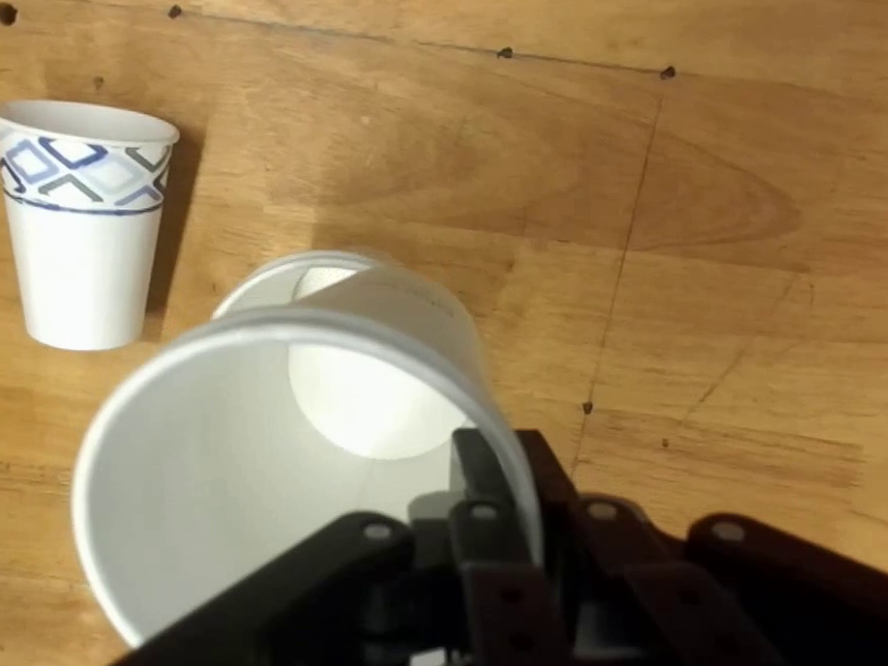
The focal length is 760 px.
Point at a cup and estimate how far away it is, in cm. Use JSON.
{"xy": [81, 151], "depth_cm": 28.8}
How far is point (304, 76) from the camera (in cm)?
33.7
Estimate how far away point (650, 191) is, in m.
0.341
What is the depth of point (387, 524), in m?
0.122
